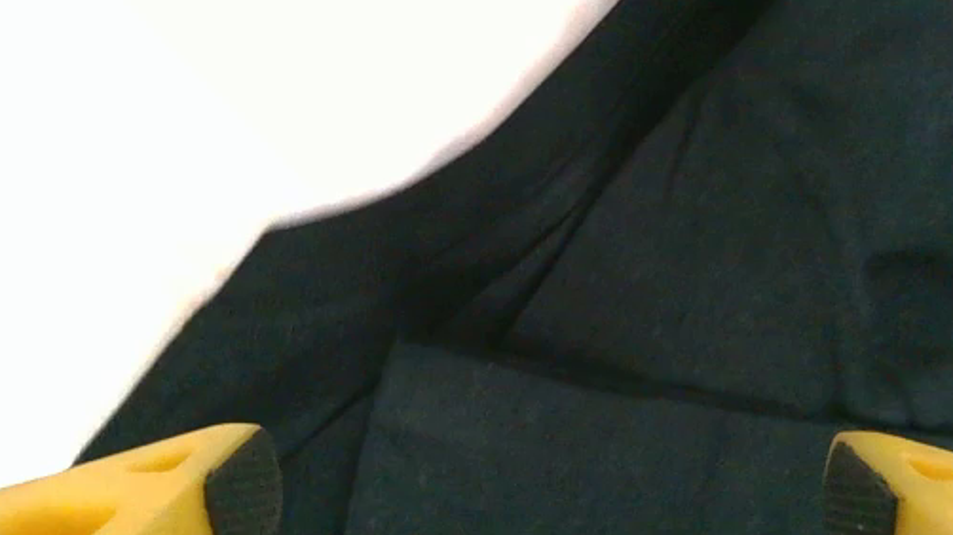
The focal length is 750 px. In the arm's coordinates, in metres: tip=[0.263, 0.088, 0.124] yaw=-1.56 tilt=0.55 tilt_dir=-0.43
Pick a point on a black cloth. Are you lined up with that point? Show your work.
Black cloth: pixel (553, 378)
Going straight down, the gripper lands at: (450, 346)
Error right in the picture: about 0.026 m
Error up in the picture: about -0.009 m
Picture right, in the arm's axes = (cos(yaw), sin(yaw)) = (cos(-1.56), sin(-1.56)) = (0.011, -1.000)
Picture up, in the arm's axes = (-sin(yaw), cos(yaw)) = (1.000, 0.011)
Move = error right * picture right + error up * picture up = 0.026 * (0.011, -1.000) + (-0.009) * (1.000, 0.011) = (-0.009, -0.026) m
Target = tip + move = (0.263, 0.088) + (-0.009, -0.026) = (0.254, 0.062) m
Length of the move = sqrt((-0.009)^2 + (-0.026)^2) = 0.028 m
Lined up (within 0.02 m)? 0.028 >= 0.02, so no
